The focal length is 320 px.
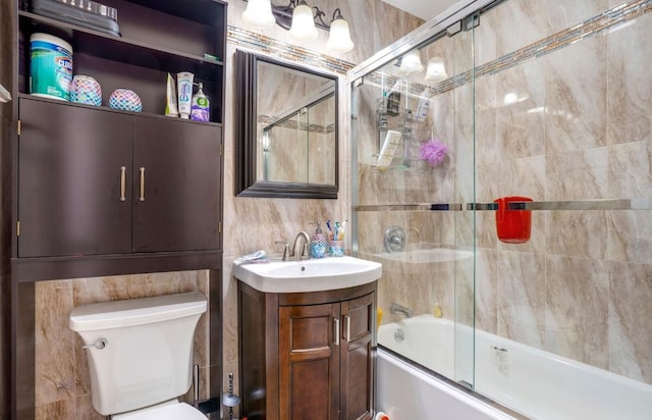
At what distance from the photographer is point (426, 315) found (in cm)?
205

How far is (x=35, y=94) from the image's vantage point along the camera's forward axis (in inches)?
44.3

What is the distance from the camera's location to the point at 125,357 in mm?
1244

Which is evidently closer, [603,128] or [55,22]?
[55,22]

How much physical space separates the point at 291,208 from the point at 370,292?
2.20 feet

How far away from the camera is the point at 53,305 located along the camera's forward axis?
4.31 ft

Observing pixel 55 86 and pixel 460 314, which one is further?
pixel 460 314

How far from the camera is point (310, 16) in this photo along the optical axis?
1783mm

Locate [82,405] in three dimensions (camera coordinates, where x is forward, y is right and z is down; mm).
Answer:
(1355, -1037, 829)

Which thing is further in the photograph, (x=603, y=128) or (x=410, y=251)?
(x=410, y=251)

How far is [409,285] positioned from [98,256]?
1677 millimetres

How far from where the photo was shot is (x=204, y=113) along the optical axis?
1.46 m

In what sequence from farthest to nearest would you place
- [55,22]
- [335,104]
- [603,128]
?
[335,104], [603,128], [55,22]

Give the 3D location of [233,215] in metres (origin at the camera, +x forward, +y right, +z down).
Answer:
(1.72, -0.50, 0.03)

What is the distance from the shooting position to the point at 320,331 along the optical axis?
1410mm

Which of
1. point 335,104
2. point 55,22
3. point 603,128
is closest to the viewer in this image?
point 55,22

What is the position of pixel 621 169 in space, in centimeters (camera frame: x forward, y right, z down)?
(151, 141, -19)

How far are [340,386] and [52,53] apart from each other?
1758mm

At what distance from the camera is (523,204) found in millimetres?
1572

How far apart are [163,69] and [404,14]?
5.95 ft

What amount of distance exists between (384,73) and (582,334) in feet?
6.00

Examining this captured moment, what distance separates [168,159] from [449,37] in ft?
4.84

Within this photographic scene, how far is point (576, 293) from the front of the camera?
168cm
